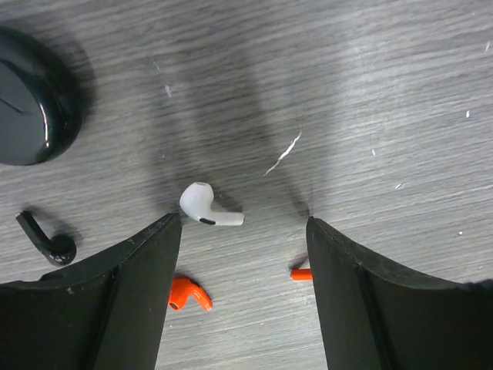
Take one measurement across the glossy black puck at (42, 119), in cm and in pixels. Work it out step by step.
Real size: about 4.1 cm
Endpoints: (42, 45), (42, 162)
Size in pixels = 162 - 45 = 117 px
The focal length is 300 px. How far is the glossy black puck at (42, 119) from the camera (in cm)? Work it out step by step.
Distance from the camera = focal length * real size / size in pixels = 300 * 4.1 / 117 = 10.5 cm
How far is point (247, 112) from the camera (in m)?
0.126
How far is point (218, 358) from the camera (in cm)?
21.1
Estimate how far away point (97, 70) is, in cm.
11.4
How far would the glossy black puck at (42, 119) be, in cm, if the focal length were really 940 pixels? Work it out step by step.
Distance from the camera = focal length * real size / size in pixels = 940 * 4.1 / 117 = 32.9 cm
